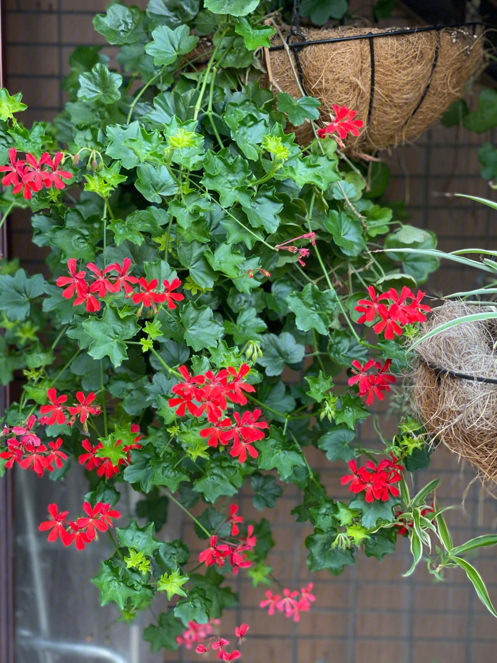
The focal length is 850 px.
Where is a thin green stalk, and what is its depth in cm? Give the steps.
Location: (207, 75)
Endpoints: (193, 119), (226, 28)
Span in pixels = √((226 − 193)² + (119 − 28)²) = 97 px
Actual span ≈ 12.0 cm
Depth = focal length × actual span / span in pixels = 850 × 12.0 / 97 = 105.2 cm
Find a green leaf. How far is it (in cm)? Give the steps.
Location: (110, 334)
Endpoints: (101, 359), (118, 309)
Span in pixels = √((118 − 101)² + (359 − 309)²) = 53 px
Actual span ≈ 6.1 cm
Depth = focal length × actual span / span in pixels = 850 × 6.1 / 53 = 97.8 cm
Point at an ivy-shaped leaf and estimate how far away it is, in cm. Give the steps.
Location: (100, 85)
Endpoints: (79, 85), (120, 85)
Span in pixels = 120 − 79 = 41 px
Actual span ≈ 5.4 cm
Depth = focal length × actual span / span in pixels = 850 × 5.4 / 41 = 112.0 cm
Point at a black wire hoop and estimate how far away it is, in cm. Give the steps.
Location: (372, 51)
Endpoints: (270, 48), (475, 34)
Span in pixels = √((475 − 270)² + (48 − 34)²) = 205 px
Actual span ≈ 27.1 cm
Depth = focal length × actual span / span in pixels = 850 × 27.1 / 205 = 112.4 cm
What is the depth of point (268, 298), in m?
1.16
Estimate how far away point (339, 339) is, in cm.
112.4
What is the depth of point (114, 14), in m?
1.14
